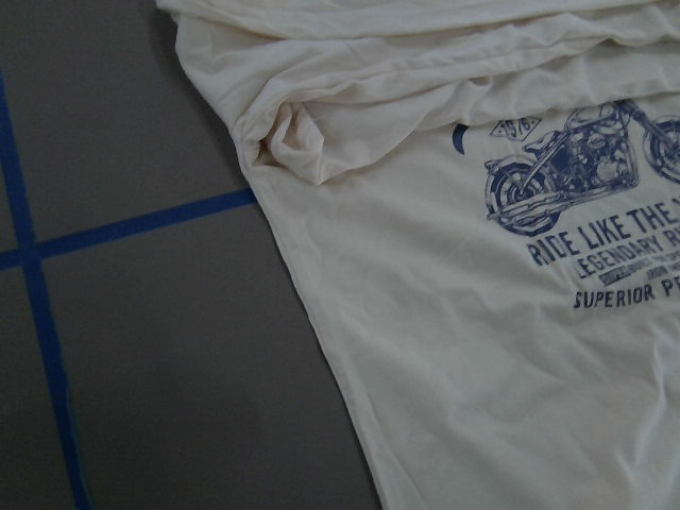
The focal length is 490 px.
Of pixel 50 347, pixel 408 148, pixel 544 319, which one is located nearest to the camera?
pixel 50 347

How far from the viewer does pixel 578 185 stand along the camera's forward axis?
32.2 cm

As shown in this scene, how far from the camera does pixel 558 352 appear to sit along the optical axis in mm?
287

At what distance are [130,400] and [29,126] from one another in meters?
0.17

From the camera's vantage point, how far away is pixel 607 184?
0.32m

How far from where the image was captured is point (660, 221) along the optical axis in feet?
1.04

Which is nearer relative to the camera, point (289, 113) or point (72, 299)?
point (72, 299)

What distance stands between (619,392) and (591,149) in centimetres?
15.7

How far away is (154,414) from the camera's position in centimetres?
25.5

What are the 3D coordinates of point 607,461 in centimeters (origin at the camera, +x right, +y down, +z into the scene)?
(14.9, 11.4, 27.6)

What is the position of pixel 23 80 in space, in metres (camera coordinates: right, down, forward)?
(-0.190, -0.107, 0.295)

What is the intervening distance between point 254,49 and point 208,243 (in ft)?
0.44

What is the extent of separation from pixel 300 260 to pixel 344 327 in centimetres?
4.6

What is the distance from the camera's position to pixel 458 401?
0.27 m

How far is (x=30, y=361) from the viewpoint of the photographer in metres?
0.26

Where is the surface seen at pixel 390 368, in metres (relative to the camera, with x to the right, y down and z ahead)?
(0.028, 0.061, 0.274)

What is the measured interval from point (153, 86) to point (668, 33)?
37.0 cm

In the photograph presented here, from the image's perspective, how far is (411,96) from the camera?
0.33m

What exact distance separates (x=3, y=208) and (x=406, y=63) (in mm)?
259

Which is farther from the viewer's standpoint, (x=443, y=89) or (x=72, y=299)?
(x=443, y=89)

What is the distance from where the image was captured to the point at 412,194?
30.5 centimetres

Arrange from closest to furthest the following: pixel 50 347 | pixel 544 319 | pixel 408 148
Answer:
pixel 50 347
pixel 544 319
pixel 408 148

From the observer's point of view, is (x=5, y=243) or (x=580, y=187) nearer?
(x=5, y=243)
